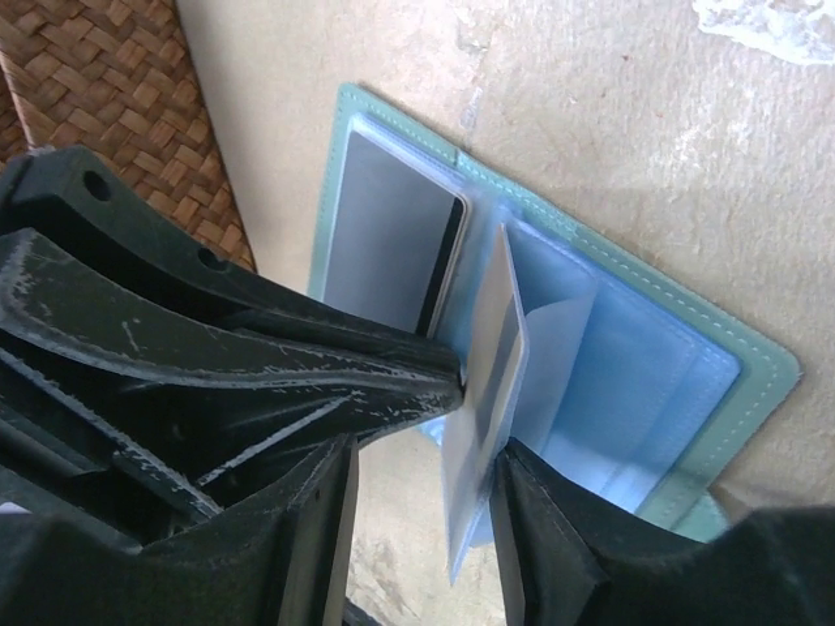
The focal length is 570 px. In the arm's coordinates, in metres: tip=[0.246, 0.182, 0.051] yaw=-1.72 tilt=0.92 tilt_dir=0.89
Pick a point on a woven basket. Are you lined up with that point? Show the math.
Woven basket: pixel (68, 71)
Where the gripper would land if lowered vertically: (467, 436)
Error right in the image ~ -0.198 m
Error up in the image ~ 0.105 m
Image right, in the arm's axes = (cos(yaw), sin(yaw)) = (cos(-1.72), sin(-1.72)) = (-0.149, -0.989)
Image up, in the arm's axes = (-sin(yaw), cos(yaw)) = (0.989, -0.149)
Move = error right * image right + error up * image up = -0.198 * (-0.149, -0.989) + 0.105 * (0.989, -0.149) = (0.133, 0.180) m
New position = tip + move = (0.246, 0.182) + (0.133, 0.180) = (0.379, 0.362) m
Distance to move = sqrt(0.133**2 + 0.180**2) = 0.224 m
Lined up (within 0.02 m)? 0.224 >= 0.02, so no
